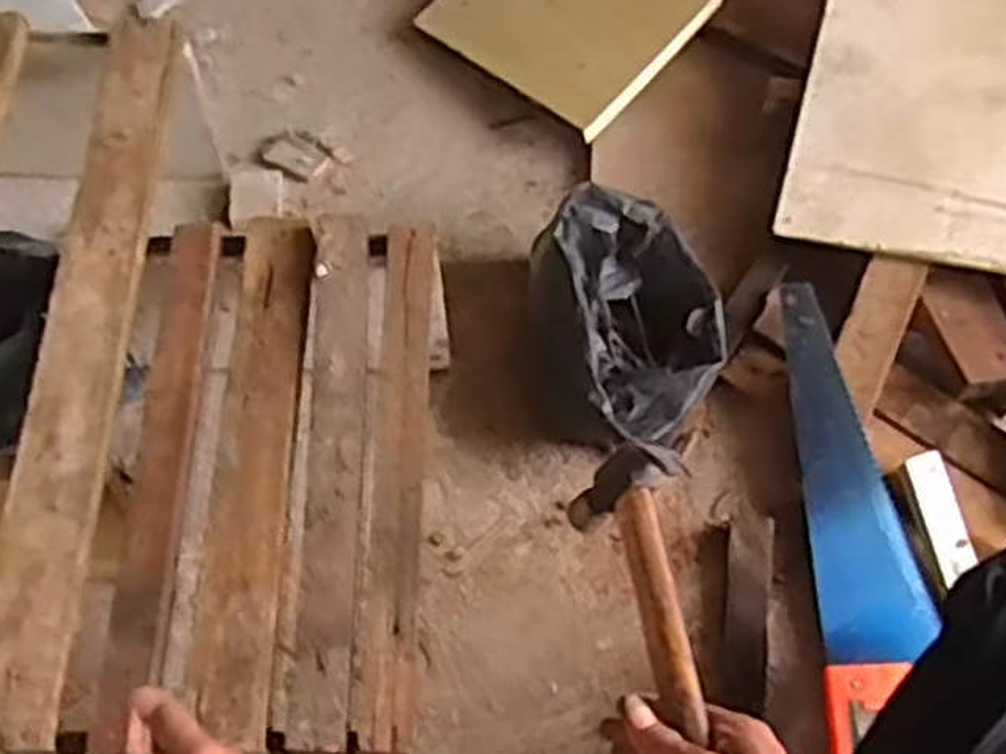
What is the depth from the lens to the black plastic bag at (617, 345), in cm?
84.9
